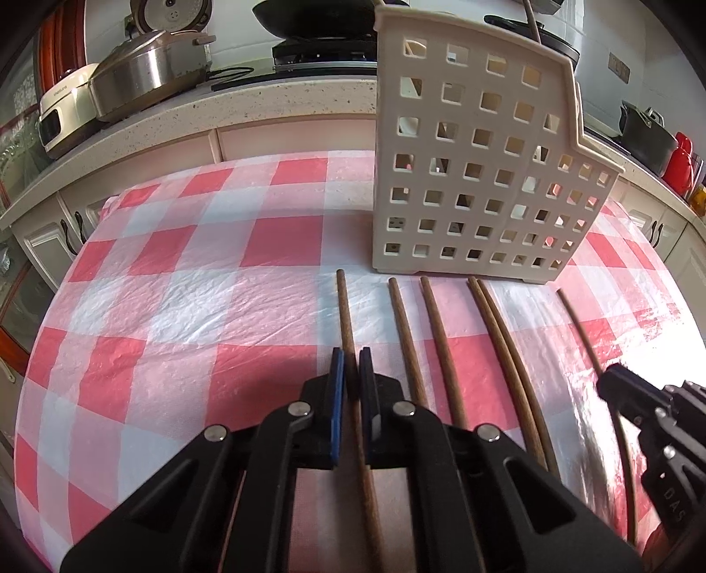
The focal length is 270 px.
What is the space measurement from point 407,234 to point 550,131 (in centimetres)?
9.7

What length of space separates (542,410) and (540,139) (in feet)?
0.458

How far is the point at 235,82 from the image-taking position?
26.1 cm

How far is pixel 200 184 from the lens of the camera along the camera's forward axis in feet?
0.866

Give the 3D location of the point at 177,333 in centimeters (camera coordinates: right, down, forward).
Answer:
(-10.8, 2.6, 14.2)

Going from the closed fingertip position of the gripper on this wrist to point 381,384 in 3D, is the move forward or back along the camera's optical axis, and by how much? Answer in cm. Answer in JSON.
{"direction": "back", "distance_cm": 3.5}

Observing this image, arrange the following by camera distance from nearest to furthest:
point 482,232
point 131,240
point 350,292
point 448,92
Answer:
1. point 448,92
2. point 482,232
3. point 350,292
4. point 131,240

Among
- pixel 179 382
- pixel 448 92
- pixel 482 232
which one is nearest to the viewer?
pixel 448 92

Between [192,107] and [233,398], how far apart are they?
0.305 metres

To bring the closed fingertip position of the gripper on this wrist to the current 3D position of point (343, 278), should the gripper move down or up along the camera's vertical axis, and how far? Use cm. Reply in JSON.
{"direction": "up", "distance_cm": 4.2}

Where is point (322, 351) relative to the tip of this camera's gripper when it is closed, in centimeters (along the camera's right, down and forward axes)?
(-1.5, -0.3, 0.9)

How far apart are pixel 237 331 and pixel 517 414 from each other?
0.528ft

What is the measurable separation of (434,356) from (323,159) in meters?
0.250

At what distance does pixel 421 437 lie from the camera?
6.8 centimetres

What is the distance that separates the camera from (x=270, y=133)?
0.906 feet

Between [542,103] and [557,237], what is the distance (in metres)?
0.088

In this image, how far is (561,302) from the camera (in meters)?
0.160

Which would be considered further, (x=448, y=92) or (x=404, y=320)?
(x=404, y=320)

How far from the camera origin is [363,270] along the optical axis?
6.96 inches

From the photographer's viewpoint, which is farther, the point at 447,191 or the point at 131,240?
the point at 131,240

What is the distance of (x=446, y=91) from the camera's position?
0.087 m

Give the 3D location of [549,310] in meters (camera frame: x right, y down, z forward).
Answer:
(0.140, 0.014, 0.156)

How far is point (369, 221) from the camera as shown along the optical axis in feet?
0.692

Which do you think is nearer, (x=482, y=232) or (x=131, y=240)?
(x=482, y=232)

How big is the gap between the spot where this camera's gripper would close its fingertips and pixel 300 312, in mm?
44

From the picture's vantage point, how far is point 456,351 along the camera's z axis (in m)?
0.139

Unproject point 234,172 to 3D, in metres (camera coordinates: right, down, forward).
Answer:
(-0.137, -0.138, 0.277)
